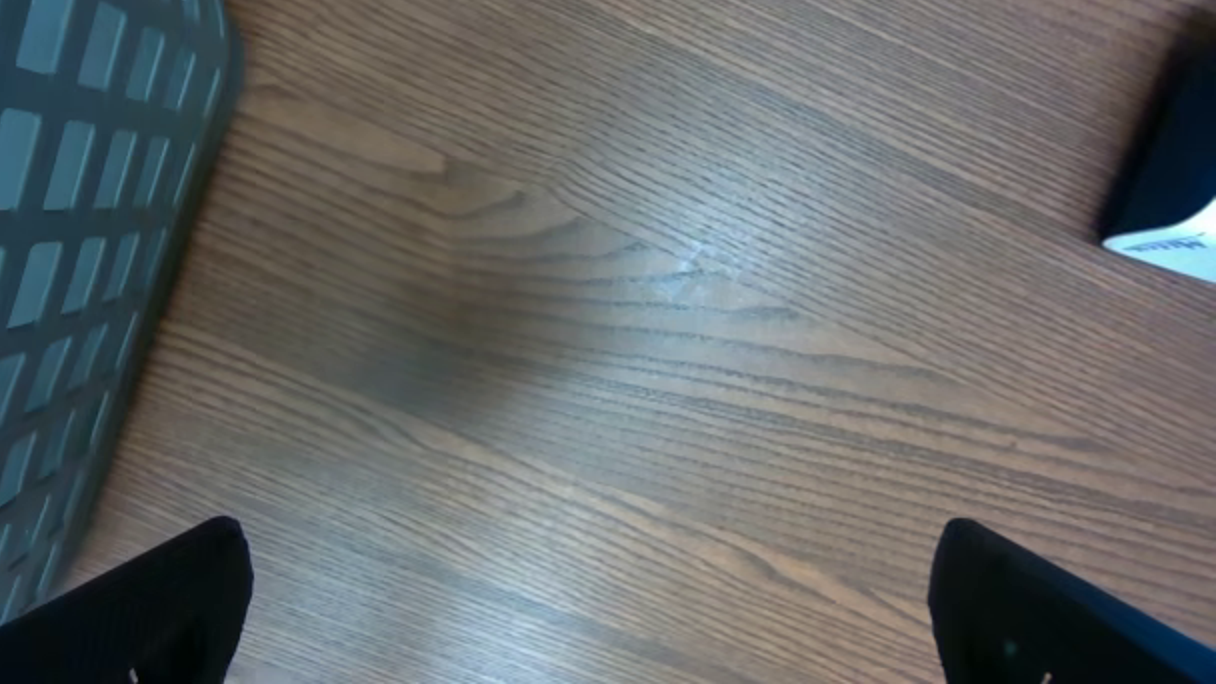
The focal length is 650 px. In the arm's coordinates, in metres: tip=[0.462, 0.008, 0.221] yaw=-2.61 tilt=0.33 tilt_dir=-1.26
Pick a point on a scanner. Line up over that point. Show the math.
Scanner: pixel (1163, 191)
Going straight down, the gripper lands at: (543, 332)
Offset right in the picture ≈ 0.281 m
Offset up in the picture ≈ 0.070 m
Picture right, in the arm's axes = (cos(yaw), sin(yaw)) = (cos(-2.61), sin(-2.61)) = (-0.862, -0.507)
Picture up, in the arm's axes = (-sin(yaw), cos(yaw)) = (0.507, -0.862)
Move = offset right × picture right + offset up × picture up = 0.281 × (-0.862, -0.507) + 0.070 × (0.507, -0.862) = (-0.207, -0.203) m
Target = tip + move = (0.462, 0.008) + (-0.207, -0.203) = (0.255, -0.195) m
Length of the move = √((-0.207)² + (-0.203)²) = 0.290 m
Lined up before moving (within 0.02 m)? 0.290 ≥ 0.02, so no
